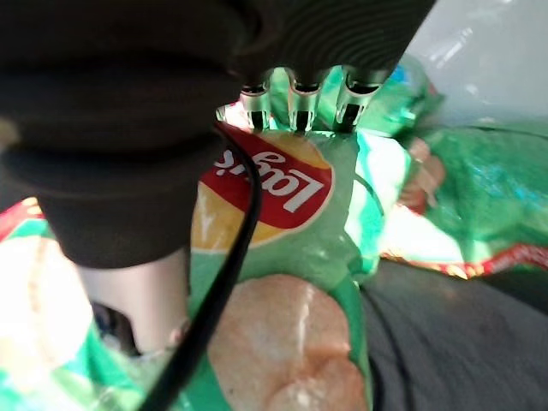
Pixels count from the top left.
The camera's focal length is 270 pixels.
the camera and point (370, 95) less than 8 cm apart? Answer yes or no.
no
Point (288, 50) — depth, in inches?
2.8 in
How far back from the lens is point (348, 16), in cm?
6.1 cm
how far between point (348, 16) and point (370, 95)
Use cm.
7.0 cm
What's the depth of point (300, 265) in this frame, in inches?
3.9 in
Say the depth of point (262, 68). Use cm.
7.9 cm
